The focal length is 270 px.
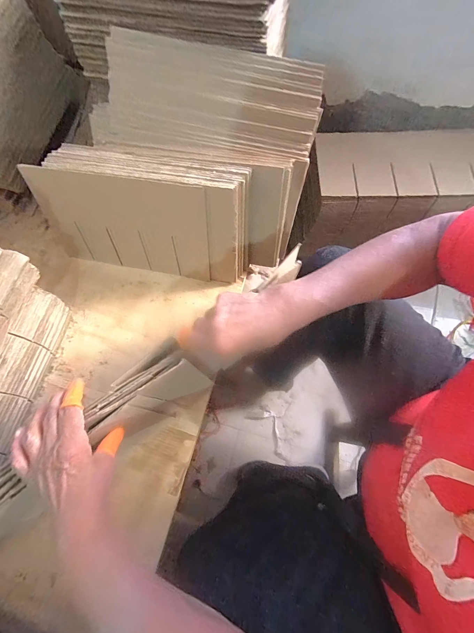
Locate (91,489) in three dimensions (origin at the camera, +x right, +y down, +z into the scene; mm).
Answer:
(-142, 168, 263)

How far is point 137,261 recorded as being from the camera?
584 mm

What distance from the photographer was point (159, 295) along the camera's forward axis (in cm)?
57.6

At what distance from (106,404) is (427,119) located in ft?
3.254

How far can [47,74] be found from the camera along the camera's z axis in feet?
1.992

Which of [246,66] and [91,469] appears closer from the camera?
[91,469]

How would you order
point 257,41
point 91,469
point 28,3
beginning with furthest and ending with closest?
1. point 28,3
2. point 257,41
3. point 91,469

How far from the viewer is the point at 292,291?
309 mm

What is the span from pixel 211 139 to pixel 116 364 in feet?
1.446

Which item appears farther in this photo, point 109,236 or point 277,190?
point 109,236

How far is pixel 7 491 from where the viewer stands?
289mm

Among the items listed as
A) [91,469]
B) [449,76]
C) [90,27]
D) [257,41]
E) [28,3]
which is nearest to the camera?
[91,469]

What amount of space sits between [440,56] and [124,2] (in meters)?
0.679

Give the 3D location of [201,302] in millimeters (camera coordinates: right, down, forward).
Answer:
(-73, -29, 558)

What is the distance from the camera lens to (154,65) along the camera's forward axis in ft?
1.369

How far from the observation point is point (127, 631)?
0.213 metres

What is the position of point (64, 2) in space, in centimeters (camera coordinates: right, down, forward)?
(-26.3, -47.8, 41.1)

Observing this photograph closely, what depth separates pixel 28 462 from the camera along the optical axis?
0.902 feet

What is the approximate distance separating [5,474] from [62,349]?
1.006ft

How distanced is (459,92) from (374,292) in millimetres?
738

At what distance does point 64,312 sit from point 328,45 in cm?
87.3

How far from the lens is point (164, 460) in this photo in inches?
18.42

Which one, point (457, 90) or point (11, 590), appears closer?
point (11, 590)
